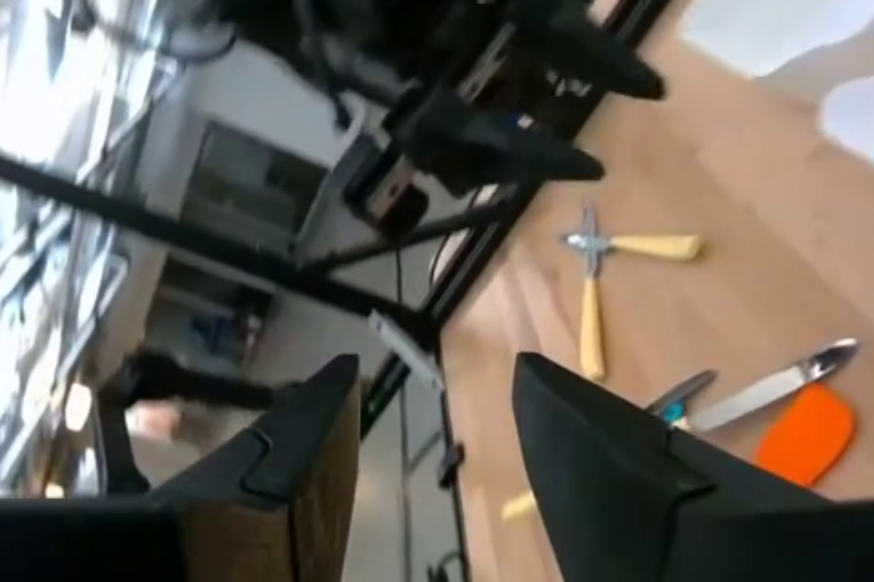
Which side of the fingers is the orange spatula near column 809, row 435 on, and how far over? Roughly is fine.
Right by 24 centimeters.
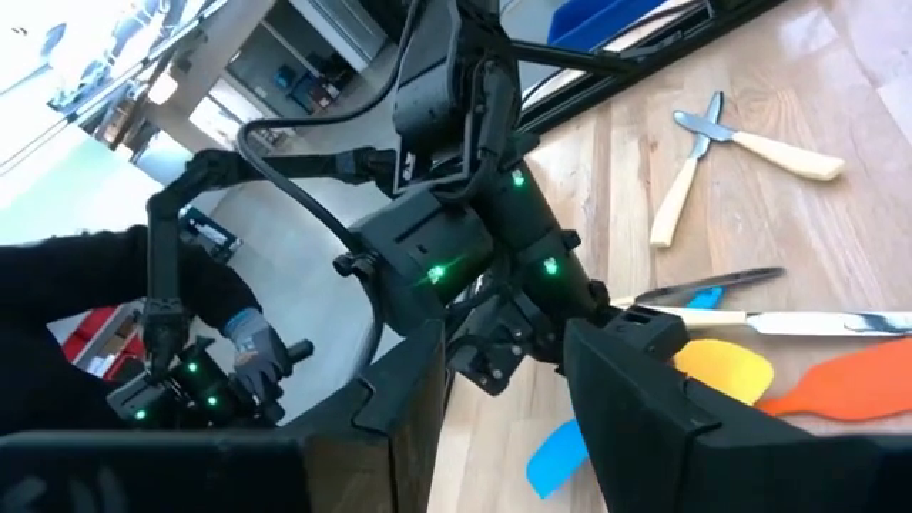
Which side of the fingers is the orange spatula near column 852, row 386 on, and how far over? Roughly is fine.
Right by 22 centimeters.
